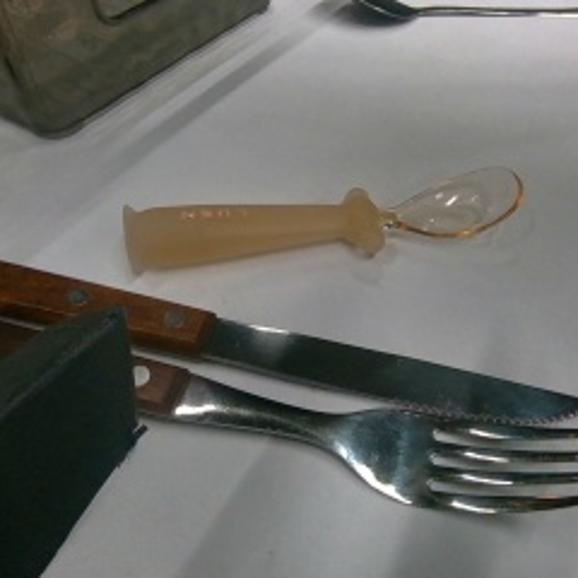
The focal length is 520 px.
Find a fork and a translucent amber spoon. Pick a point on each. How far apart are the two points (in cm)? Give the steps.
Fork: at (437, 463), depth ~ 12.9 cm
Translucent amber spoon: at (198, 234), depth ~ 15.6 cm
Gap in the image plane ~ 8.9 cm
Depth gap = 15.6 - 12.9 = 2.7 cm
Total distance = sqrt(gap in the image plane**2 + depth gap**2) = sqrt(8.9**2 + 2.7**2) = 9.3 cm
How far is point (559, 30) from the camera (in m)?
0.293
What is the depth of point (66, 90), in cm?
18.8
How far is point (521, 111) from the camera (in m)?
0.235
